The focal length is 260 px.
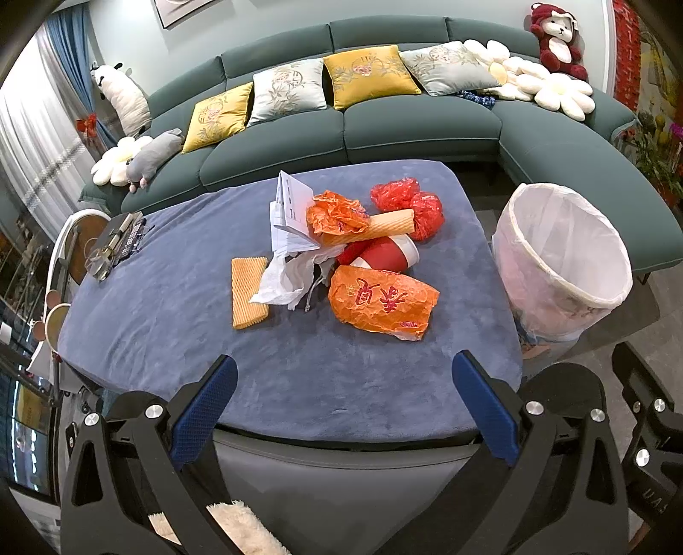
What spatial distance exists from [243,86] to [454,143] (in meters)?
1.240

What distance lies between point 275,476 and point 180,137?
178.9 cm

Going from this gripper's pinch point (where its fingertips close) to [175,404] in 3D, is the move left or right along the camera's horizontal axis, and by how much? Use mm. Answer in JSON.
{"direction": "left", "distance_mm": 59}

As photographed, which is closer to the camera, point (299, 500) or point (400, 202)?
point (299, 500)

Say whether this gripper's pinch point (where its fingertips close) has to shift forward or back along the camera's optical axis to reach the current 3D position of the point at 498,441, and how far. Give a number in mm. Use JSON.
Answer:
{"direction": "back", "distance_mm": 67}

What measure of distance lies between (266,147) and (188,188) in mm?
459

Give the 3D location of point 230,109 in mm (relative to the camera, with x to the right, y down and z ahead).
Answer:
(-629, -942, 1166)

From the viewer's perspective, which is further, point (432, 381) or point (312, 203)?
point (312, 203)

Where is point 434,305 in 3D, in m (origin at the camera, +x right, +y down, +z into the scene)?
(0.121, 0.037, 0.329)

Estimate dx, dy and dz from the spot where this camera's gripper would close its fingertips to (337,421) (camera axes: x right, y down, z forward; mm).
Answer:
(-5, 143, 160)

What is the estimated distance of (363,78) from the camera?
1.030 m

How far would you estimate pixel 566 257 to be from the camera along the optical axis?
38.6cm

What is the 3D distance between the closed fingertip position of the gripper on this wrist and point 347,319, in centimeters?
22.0

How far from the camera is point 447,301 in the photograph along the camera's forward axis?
0.361 meters

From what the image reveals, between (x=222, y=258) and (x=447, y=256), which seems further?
(x=222, y=258)

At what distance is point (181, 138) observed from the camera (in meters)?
1.259

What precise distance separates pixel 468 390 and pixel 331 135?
1.104 m

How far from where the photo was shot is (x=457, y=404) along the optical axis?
0.892ft

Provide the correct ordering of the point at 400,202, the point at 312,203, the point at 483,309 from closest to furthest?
the point at 483,309
the point at 312,203
the point at 400,202

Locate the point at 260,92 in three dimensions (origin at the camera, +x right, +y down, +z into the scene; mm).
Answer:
(-452, -1023, 1139)

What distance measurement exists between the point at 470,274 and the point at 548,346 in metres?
0.250

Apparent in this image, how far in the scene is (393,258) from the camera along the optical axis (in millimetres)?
363

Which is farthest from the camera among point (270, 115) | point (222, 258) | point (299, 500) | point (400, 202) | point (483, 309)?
point (270, 115)

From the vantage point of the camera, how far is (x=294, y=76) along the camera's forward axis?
1.078 metres

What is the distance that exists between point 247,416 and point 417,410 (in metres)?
0.226

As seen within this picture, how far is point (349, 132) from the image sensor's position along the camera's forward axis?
973 millimetres

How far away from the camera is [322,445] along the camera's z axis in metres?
0.290
